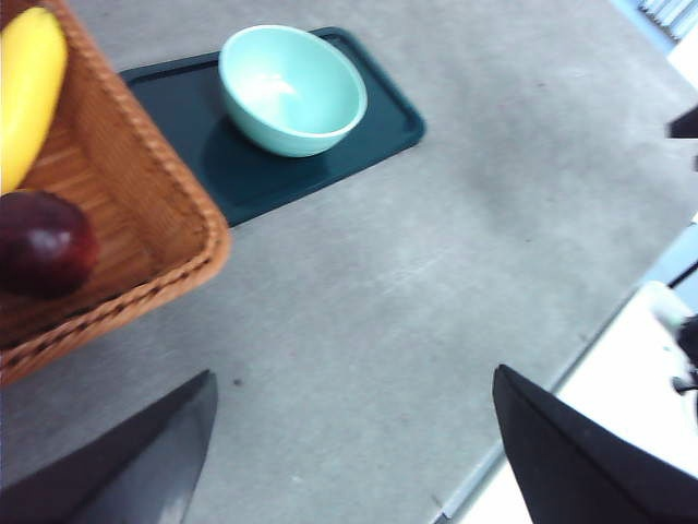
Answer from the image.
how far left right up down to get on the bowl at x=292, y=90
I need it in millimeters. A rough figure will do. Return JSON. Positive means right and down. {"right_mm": -62, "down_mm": -60}
